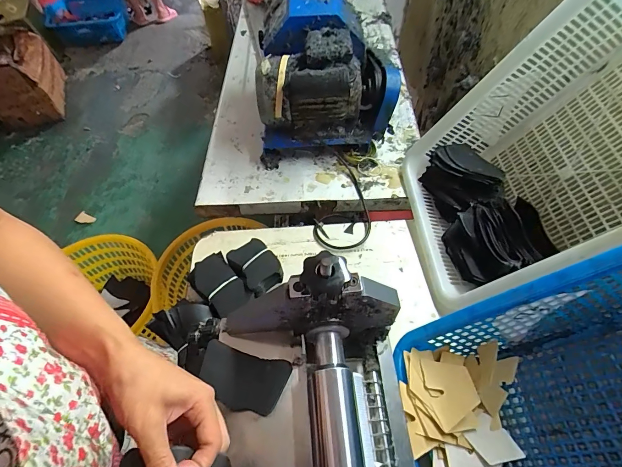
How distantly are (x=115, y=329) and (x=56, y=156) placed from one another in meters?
2.197

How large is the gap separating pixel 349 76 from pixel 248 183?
1.019ft

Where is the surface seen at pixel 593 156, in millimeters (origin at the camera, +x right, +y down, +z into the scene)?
(444, -122, 537)

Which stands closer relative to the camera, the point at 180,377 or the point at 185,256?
the point at 180,377

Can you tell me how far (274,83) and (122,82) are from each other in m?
2.293

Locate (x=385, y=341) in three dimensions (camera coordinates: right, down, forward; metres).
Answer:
(0.095, 0.137, 0.434)

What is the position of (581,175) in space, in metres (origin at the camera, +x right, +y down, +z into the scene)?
(0.433, -0.093, 0.546)

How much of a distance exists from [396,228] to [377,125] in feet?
0.741

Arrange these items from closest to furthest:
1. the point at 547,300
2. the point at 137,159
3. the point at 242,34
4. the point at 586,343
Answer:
the point at 547,300, the point at 586,343, the point at 242,34, the point at 137,159

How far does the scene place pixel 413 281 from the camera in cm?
63.1

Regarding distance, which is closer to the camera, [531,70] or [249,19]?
[531,70]

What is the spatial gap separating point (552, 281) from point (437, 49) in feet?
3.884

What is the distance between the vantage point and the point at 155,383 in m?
0.263

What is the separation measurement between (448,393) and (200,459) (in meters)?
0.340

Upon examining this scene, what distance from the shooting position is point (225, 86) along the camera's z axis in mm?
1007

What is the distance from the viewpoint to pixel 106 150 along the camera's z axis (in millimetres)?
2012

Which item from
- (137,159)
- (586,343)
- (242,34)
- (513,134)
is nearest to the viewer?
(586,343)

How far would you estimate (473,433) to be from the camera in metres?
0.459

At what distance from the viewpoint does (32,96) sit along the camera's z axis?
2078mm

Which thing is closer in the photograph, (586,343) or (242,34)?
(586,343)

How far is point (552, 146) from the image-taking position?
0.602 meters

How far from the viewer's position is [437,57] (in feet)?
4.106

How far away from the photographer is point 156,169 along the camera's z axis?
77.02 inches
